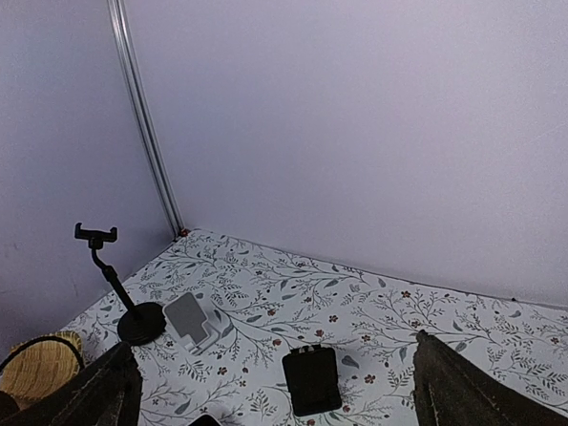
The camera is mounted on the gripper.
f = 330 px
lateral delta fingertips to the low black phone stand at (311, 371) Right by 5.1 cm.
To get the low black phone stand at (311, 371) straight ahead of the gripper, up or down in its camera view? Down.
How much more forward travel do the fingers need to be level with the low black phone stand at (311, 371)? 18.2 cm.
